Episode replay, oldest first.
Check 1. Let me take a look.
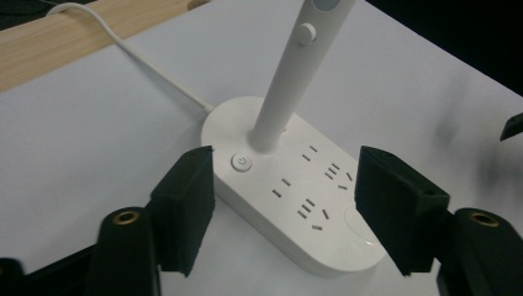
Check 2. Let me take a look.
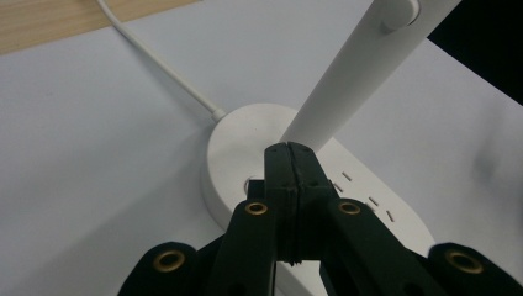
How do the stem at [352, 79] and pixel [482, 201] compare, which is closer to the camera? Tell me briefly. The stem at [352, 79].
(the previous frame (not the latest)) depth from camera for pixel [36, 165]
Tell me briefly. 19.8 cm or so.
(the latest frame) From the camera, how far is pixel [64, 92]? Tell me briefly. About 18.4 cm from the camera.
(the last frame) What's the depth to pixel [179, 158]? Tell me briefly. Somewhere near 18.5 cm.
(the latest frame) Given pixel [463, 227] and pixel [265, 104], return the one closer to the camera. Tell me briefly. Pixel [265, 104], I think.
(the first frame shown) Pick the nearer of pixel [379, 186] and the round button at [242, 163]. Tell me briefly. The closer one is pixel [379, 186].
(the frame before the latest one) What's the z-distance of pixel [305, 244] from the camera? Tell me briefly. Pixel [305, 244] sits about 18.7 cm away.
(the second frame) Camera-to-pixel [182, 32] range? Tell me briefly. Roughly 25.3 cm from the viewpoint.
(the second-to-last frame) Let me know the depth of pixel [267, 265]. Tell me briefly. Estimated at 20.2 cm.
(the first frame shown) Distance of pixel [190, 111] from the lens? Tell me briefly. Depth: 25.7 cm.
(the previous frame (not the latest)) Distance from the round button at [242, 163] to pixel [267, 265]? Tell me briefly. It's about 8.0 cm.
